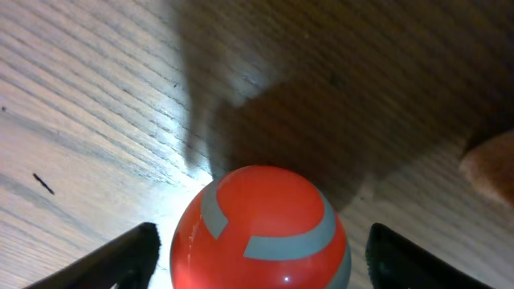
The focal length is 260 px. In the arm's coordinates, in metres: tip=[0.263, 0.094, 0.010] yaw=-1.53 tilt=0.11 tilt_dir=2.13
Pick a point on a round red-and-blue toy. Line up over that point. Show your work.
Round red-and-blue toy: at (259, 238)
Going straight down, the gripper lands at: (263, 192)
Gap right in the picture ≈ 0.002 m
Gap up in the picture ≈ 0.023 m (as if seen from straight overhead; perspective puts the point's pixel below the landing spot)
Picture right, in the arm's axes = (cos(yaw), sin(yaw)) = (cos(-1.53), sin(-1.53)) = (0.041, -0.999)
Picture up, in the arm's axes = (-sin(yaw), cos(yaw)) = (0.999, 0.041)
Move = gap right · picture right + gap up · picture up = 0.002 · (0.041, -0.999) + 0.023 · (0.999, 0.041) = (0.023, -0.001) m
Target = tip + move = (0.263, 0.094) + (0.023, -0.001) = (0.286, 0.093) m
Distance to move = √(0.023² + (-0.001)²) = 0.023 m
Lined up already (within 0.02 m)? 0.023 ≥ 0.02, so no
